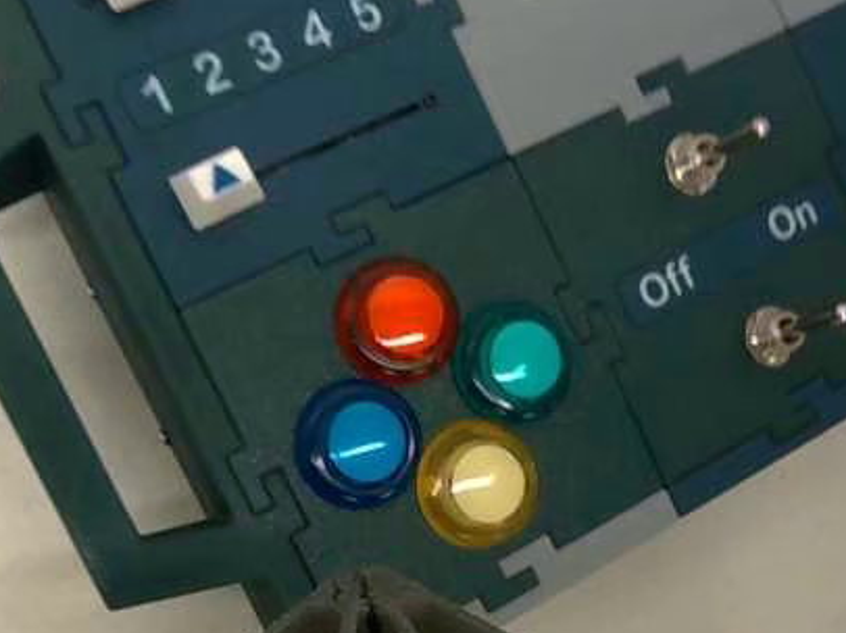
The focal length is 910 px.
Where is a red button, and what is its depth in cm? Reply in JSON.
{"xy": [394, 305], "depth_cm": 22.5}
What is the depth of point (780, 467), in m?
0.36
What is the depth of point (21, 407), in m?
0.21
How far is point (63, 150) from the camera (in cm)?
21.8
